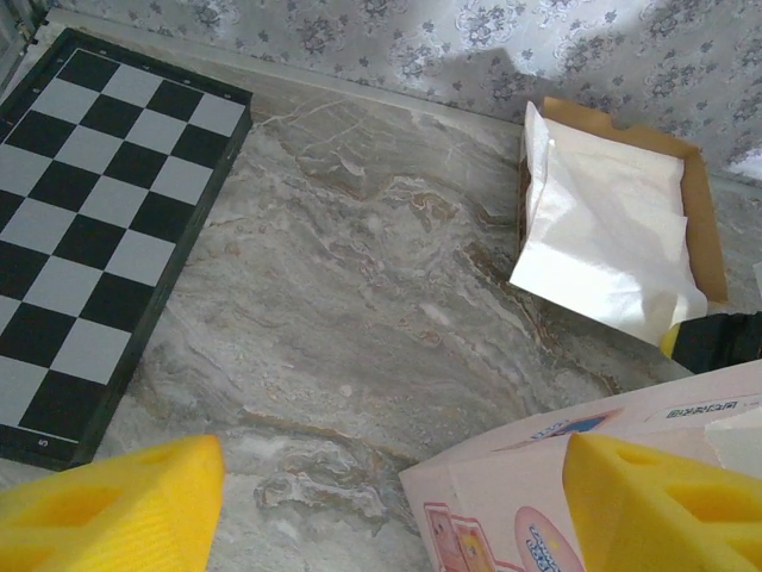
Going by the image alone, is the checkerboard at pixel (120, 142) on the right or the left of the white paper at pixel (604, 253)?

left

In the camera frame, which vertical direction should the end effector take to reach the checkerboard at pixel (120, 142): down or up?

up

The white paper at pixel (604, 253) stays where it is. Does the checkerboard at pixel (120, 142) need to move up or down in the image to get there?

down

